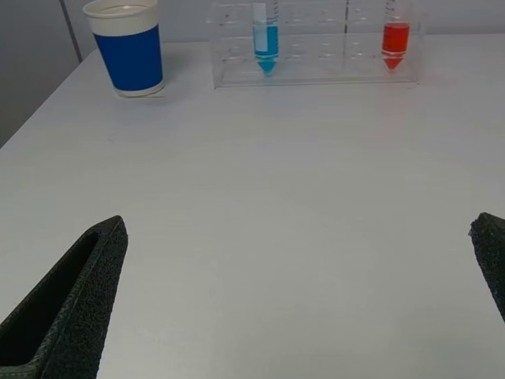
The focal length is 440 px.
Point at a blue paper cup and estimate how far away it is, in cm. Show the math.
Pixel: (136, 73)
Endpoints: (100, 49), (160, 44)
Size in the image = sqrt((160 - 100)^2 + (49 - 44)^2) = 60 px
Real size: about 6.4 cm
Distance = focal length * real size / size in the image = 440 * 6.4 / 60 = 46.9 cm
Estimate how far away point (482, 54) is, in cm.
57.0
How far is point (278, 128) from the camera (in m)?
0.440
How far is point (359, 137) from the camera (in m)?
0.422
